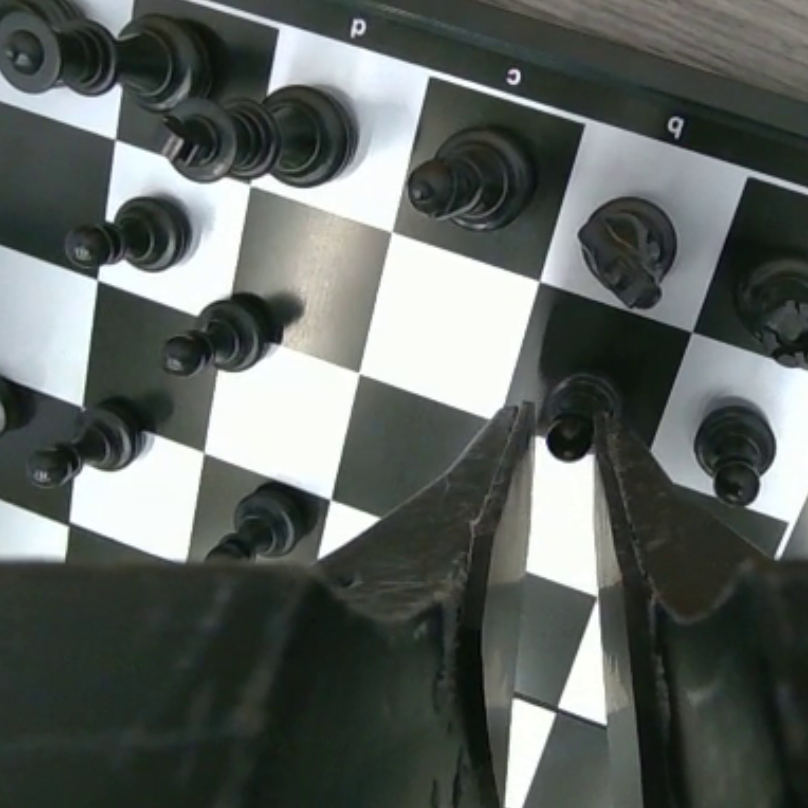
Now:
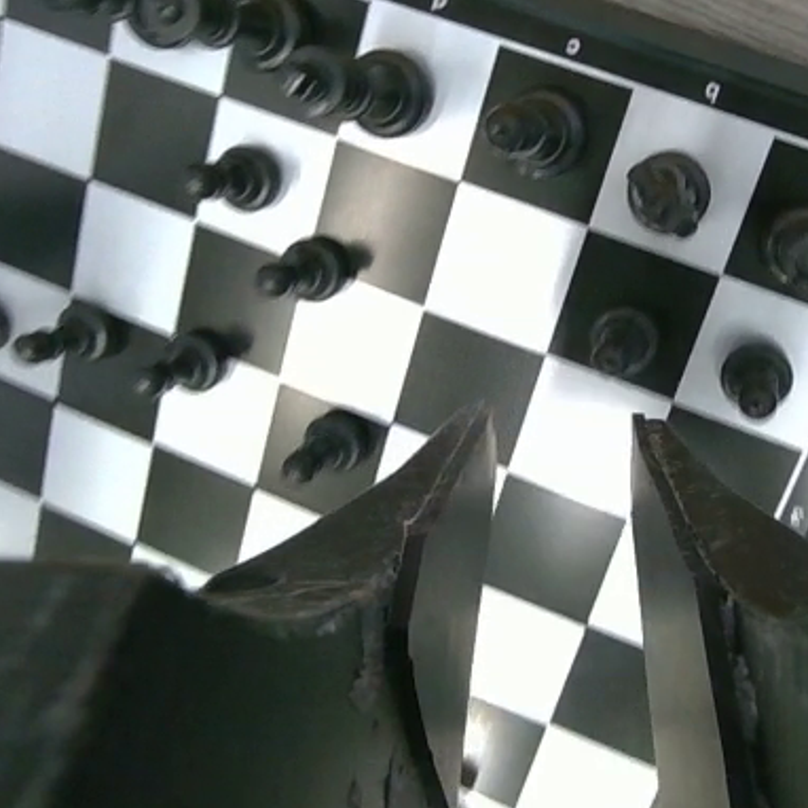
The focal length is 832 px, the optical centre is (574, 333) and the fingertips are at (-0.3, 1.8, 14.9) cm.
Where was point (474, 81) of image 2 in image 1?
[403, 118]
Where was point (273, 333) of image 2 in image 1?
[195, 401]
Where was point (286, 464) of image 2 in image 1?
[214, 550]
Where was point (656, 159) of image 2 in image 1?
[614, 207]
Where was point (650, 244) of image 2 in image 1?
[611, 299]
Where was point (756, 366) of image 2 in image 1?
[734, 439]
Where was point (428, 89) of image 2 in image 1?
[349, 130]
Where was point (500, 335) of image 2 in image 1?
[446, 401]
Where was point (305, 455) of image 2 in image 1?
[232, 542]
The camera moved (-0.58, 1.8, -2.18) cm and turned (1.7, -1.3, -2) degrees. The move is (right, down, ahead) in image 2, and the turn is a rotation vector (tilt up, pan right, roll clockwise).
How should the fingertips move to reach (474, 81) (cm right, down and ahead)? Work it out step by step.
In image 1: (403, 118)
Lens distortion: small
Corrected for the turn = (403, 118) rotated by (-1.7, 1.3, 2) degrees = (431, 140)
Disparity in y = 140 − 81 = 59 px
Pixels from centre = 140 − 333 = -193 px
Depth = (focal length × move down − pixels from centre × move ahead) ÷ disparity = (832 × 1.8 − (-193) × (-2.18)) ÷ 59 = (1497.6 − 420.74) ÷ 59 = 1076.86 ÷ 59 = 18.3 cm
Right of the camera = (x − centre x) × depth ÷ focal length = (474 − 574) × 18.3 ÷ 832 = -2.2 cm
Down from the camera = (y − centre y) × depth ÷ focal length = (81 − 333) × 18.3 ÷ 832 = -5.5 cm
Offset = (right, down, depth) − fingertips = (-2.2, -5.5, 18.3) − (-0.3, 1.8, 14.9) = (-1.9, -7.3, 3.4) cm
If I closed now, would that point be between the fingertips? no
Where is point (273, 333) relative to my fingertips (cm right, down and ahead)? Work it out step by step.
In image 1: (195, 401)
Lens distortion: small
Corrected for the turn = (195, 401) rotated by (-1.7, 1.3, 2) degrees = (214, 412)
Disparity in y = 412 − 333 = 79 px
Pixels from centre = 412 − 333 = 79 px
Depth = (focal length × move down − pixels from centre × move ahead) ÷ disparity = (832 × 1.8 − 79 × (-2.18)) ÷ 79 = (1497.6 − (-172.22)) ÷ 79 = 1669.82 ÷ 79 = 21.1 cm
Right of the camera = (x − centre x) × depth ÷ focal length = (273 − 574) × 21.1 ÷ 832 = -7.6 cm
Down from the camera = (y − centre y) × depth ÷ focal length = (333 − 333) × 21.1 ÷ 832 = 0.0 cm
Offset = (right, down, depth) − fingertips = (-7.6, 0.0, 21.1) − (-0.3, 1.8, 14.9) = (-7.3, -1.8, 6.2) cm
If I closed now, would that point be between the fingertips? no
